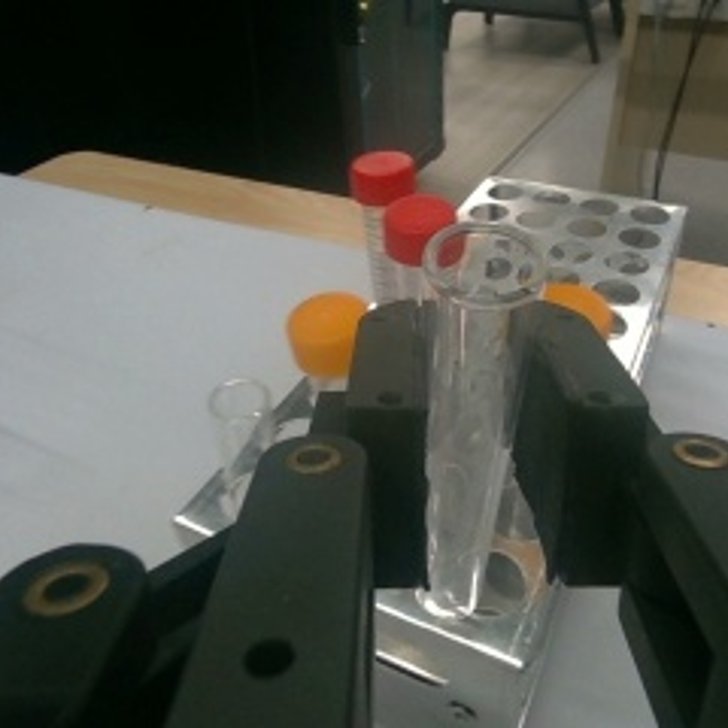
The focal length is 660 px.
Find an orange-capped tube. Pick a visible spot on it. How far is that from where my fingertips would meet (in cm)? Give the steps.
Where the fingertips would meet: at (472, 414), depth ≈ 11.2 cm
Orange-capped tube: at (326, 313), depth ≈ 15.7 cm
Ahead = object depth − fingertip depth = 15.7 − 11.2 = 4.5 cm
Right of the fingertips ≈ -3.1 cm
Down from the fingertips ≈ -2.1 cm
Distance = √(ahead² + right² + down²) = √(4.5² + (-3.1)² + (-2.1)²) = 5.9 cm
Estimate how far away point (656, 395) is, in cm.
32.0
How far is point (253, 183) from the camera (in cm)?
56.5
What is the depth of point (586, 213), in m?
0.308
